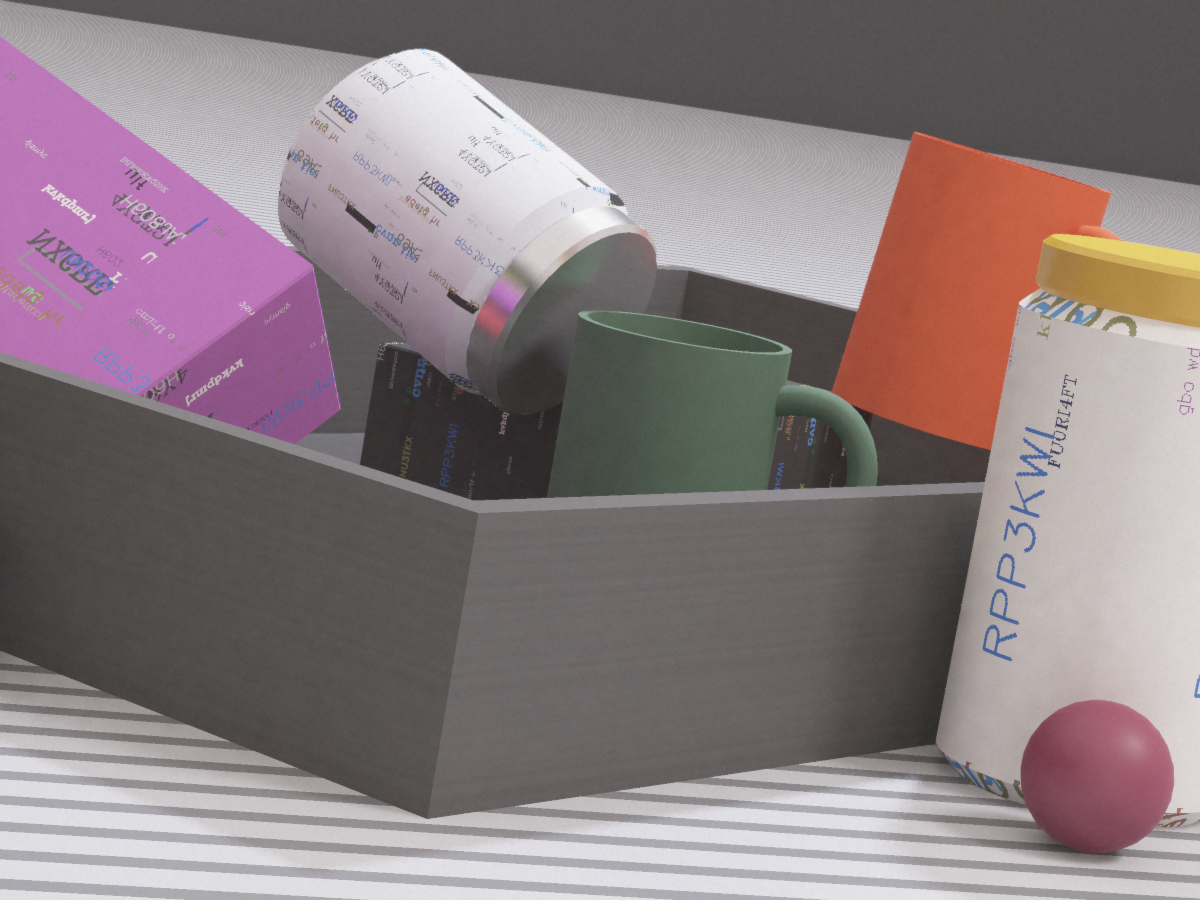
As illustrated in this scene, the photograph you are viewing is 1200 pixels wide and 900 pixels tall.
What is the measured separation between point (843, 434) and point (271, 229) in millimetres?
1037

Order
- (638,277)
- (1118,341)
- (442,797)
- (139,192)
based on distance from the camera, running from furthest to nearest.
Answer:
(638,277) → (139,192) → (1118,341) → (442,797)

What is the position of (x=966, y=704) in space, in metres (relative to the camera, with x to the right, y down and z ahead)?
(0.101, 0.070, 0.931)

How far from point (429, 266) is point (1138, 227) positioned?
266.4 centimetres

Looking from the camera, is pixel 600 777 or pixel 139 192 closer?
pixel 600 777

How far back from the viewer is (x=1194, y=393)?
0.893m

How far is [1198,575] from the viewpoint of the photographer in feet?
2.963

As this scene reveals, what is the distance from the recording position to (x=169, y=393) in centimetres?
94.1

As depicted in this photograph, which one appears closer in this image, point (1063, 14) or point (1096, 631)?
point (1096, 631)

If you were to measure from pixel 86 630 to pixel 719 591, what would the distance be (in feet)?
0.540

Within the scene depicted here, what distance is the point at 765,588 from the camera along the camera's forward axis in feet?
2.926

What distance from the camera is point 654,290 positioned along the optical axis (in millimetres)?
1472

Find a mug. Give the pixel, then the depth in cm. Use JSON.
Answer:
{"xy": [955, 285], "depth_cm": 125.1}

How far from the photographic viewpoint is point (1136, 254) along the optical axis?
3.005 ft

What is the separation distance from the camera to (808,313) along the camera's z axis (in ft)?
4.751

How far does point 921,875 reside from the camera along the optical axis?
32.66 inches

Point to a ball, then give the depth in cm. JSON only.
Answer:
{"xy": [1097, 776], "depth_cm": 86.1}

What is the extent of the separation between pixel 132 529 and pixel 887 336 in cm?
46.5

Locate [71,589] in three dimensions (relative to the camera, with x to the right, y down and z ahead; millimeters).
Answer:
(-138, 36, 879)
